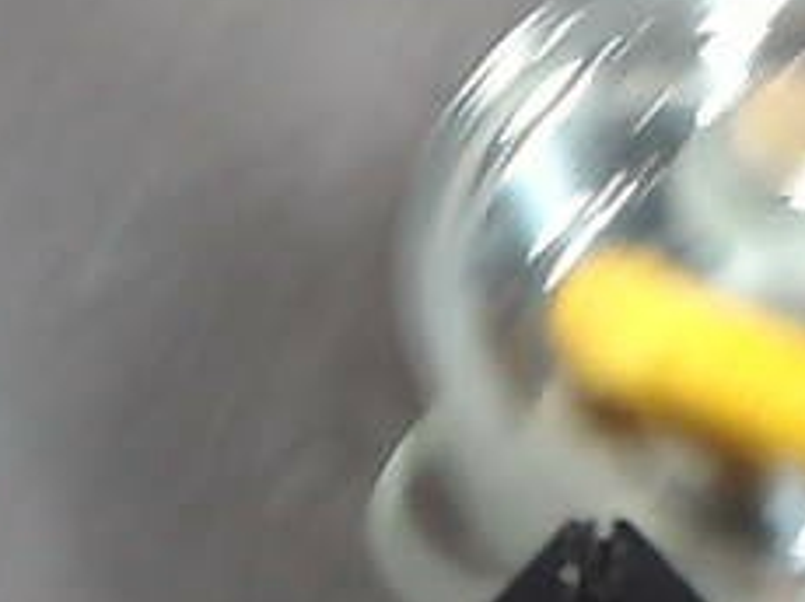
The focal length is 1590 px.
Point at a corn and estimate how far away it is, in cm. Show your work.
Position in the image: (740, 369)
Opposite edges: (712, 446), (774, 309)
Span in pixels = √((774 − 712)² + (446 − 309)²) = 150 px
Real span ≈ 5.1 cm
Depth = focal length × real span / span in pixels = 1590 × 5.1 / 150 = 54.1 cm
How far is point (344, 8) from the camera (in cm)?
72.1
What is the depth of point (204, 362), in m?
0.63
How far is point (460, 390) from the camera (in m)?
0.46
